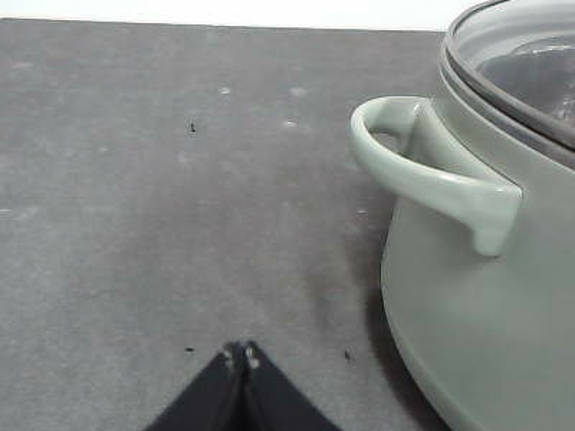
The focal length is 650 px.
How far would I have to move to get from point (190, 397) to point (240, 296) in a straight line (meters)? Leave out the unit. 0.237
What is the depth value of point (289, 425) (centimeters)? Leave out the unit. 9.3
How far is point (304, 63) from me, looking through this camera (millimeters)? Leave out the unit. 653
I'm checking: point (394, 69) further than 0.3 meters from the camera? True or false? true
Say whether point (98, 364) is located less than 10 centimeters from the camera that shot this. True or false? false
